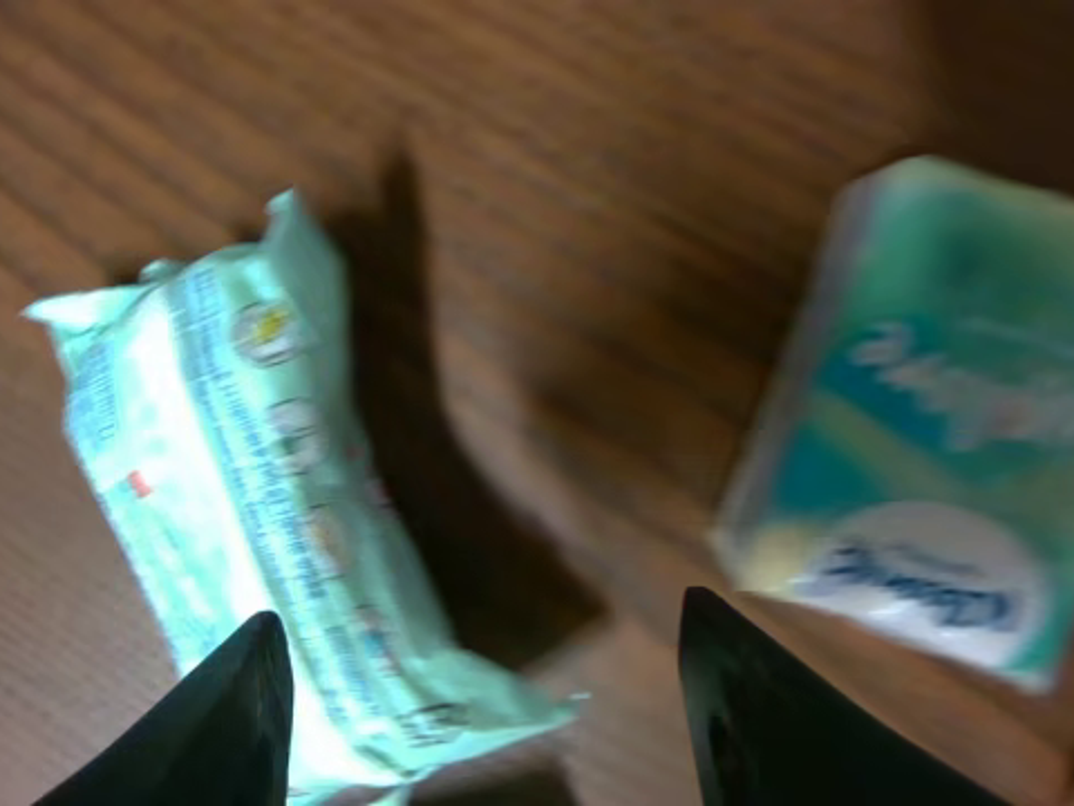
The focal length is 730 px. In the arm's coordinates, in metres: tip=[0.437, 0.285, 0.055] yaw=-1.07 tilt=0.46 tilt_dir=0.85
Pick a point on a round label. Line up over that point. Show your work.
Round label: at (922, 569)
Going straight down, the gripper lands at: (513, 563)
Gap right in the image ≈ 0.067 m
Gap up in the image ≈ 0.008 m
Image right, in the arm's axes = (cos(yaw), sin(yaw)) = (cos(-1.07), sin(-1.07)) = (0.480, -0.877)
Image up, in the arm's axes = (-sin(yaw), cos(yaw)) = (0.877, 0.480)
Move = gap right · image right + gap up · image up = 0.067 · (0.480, -0.877) + 0.008 · (0.877, 0.480) = (0.039, -0.055) m
New position = tip + move = (0.437, 0.285) + (0.039, -0.055) = (0.476, 0.230) m
Length of the move = √(0.039² + (-0.055)²) = 0.067 m
Lined up before moving (within 0.02 m)? 0.067 ≥ 0.02, so no
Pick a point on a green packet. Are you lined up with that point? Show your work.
Green packet: at (215, 435)
Going straight down, the gripper lands at: (513, 563)
Gap right in the image ≈ -0.046 m
Gap up in the image ≈ 0.029 m
Image right, in the arm's axes = (cos(yaw), sin(yaw)) = (cos(-1.07), sin(-1.07)) = (0.480, -0.877)
Image up, in the arm's axes = (-sin(yaw), cos(yaw)) = (0.877, 0.480)
Move = gap right · image right + gap up · image up = -0.046 · (0.480, -0.877) + 0.029 · (0.877, 0.480) = (0.003, 0.054) m
New position = tip + move = (0.437, 0.285) + (0.003, 0.054) = (0.440, 0.339) m
Length of the move = √(0.003² + 0.054²) = 0.054 m
Lined up (within 0.02 m)? 0.054 ≥ 0.02, so no
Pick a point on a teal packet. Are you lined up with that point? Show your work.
Teal packet: at (967, 415)
Going straight down, the gripper lands at: (513, 563)
Gap right in the image ≈ 0.072 m
Gap up in the image ≈ 0.032 m
Image right, in the arm's axes = (cos(yaw), sin(yaw)) = (cos(-1.07), sin(-1.07)) = (0.480, -0.877)
Image up, in the arm's axes = (-sin(yaw), cos(yaw)) = (0.877, 0.480)
Move = gap right · image right + gap up · image up = 0.072 · (0.480, -0.877) + 0.032 · (0.877, 0.480) = (0.063, -0.048) m
New position = tip + move = (0.437, 0.285) + (0.063, -0.048) = (0.500, 0.237) m
Length of the move = √(0.063² + (-0.048)²) = 0.079 m
Lined up (within 0.02 m)? 0.079 ≥ 0.02, so no
